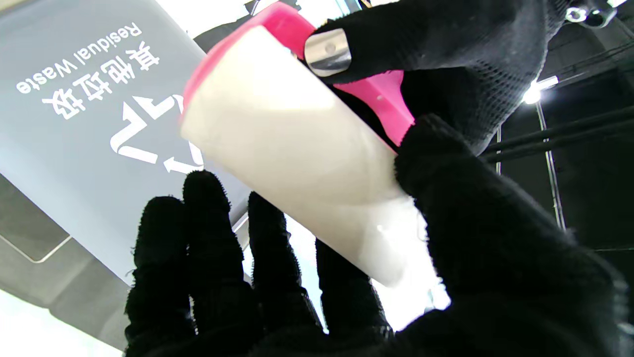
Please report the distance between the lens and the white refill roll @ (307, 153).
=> 86 mm.
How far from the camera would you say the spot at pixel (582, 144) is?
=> 2636 mm.
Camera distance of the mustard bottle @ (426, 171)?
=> No mustard bottle in this image.
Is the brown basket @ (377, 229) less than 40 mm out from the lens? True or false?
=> Brown basket not visible.
